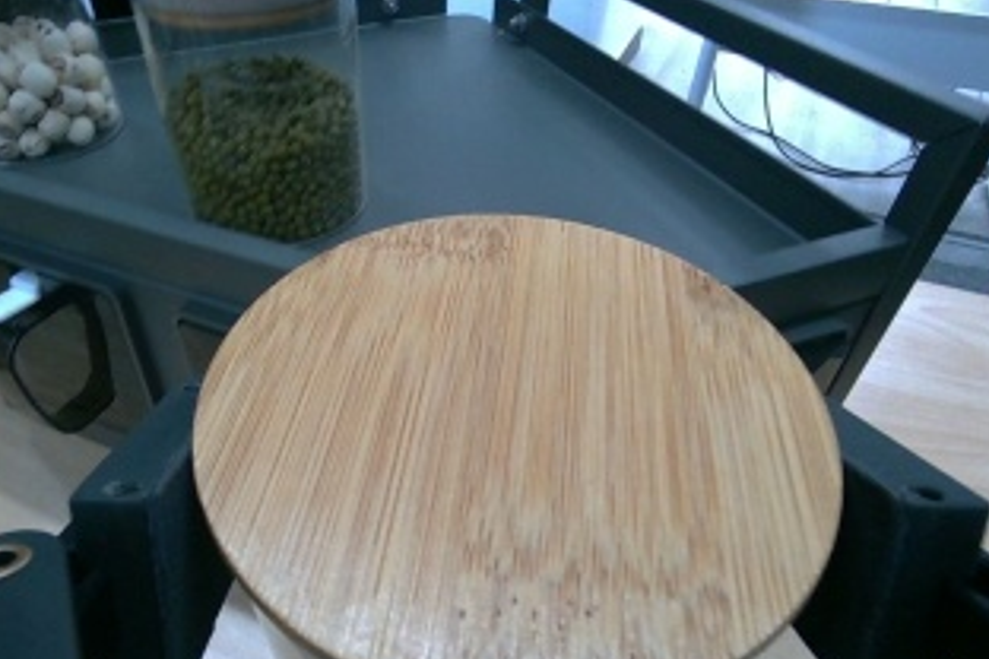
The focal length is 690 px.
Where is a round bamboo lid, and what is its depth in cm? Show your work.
Location: (515, 467)
Edge pixels: (198, 483), (841, 483)
Apparent span = 841 - 198 = 643 px
Physical span: about 6.4 cm
Distance from the camera = focal length * physical span / apparent span = 690 * 6.4 / 643 = 6.9 cm
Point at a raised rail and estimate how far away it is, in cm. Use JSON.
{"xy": [813, 61], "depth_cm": 21.4}
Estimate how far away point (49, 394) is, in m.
0.25
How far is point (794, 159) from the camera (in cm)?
175.5
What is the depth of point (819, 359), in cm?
21.1
